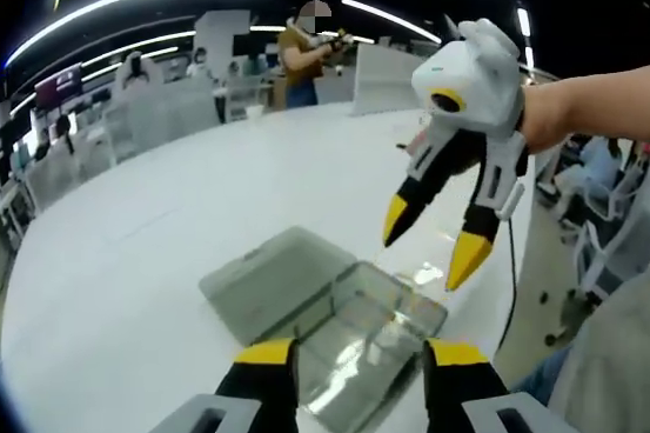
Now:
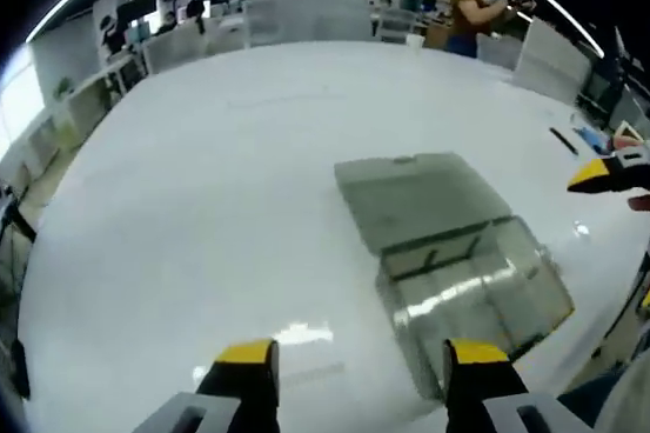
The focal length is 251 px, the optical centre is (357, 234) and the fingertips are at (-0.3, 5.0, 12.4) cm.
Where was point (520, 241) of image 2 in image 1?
[374, 280]
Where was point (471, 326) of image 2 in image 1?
[360, 368]
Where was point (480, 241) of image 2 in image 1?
[335, 299]
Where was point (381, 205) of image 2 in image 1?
[246, 300]
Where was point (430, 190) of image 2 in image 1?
[284, 269]
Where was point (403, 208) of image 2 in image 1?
[266, 296]
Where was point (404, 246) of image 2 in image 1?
[272, 330]
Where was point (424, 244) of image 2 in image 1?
[285, 323]
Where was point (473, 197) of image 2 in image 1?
[320, 260]
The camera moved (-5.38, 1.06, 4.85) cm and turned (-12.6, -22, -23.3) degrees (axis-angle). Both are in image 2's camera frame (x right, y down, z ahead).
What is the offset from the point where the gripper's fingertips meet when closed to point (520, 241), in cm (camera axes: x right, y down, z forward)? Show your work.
Same point in image 1: (374, 280)
Lens distortion: too large to triangulate
Depth by eye: about 22.0 cm
Right of the camera: about 16.8 cm
Down from the camera: about 0.8 cm
From the fingertips = (right, down, depth) - fingertips = (16.8, 0.8, 22.0) - (-0.3, 5.0, 12.4) = (17.1, -4.2, 9.6) cm
If I closed now, would that point be between the fingertips? no
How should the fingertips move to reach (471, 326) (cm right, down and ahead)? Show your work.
Same point in image 1: (360, 368)
Lens distortion: too large to triangulate
Depth by eye: about 19.6 cm
Right of the camera: about 10.2 cm
Down from the camera: about 8.2 cm
From the fingertips = (right, down, depth) - fingertips = (10.2, 8.2, 19.6) - (-0.3, 5.0, 12.4) = (10.5, 3.2, 7.2) cm
If I closed now, would that point be between the fingertips? no
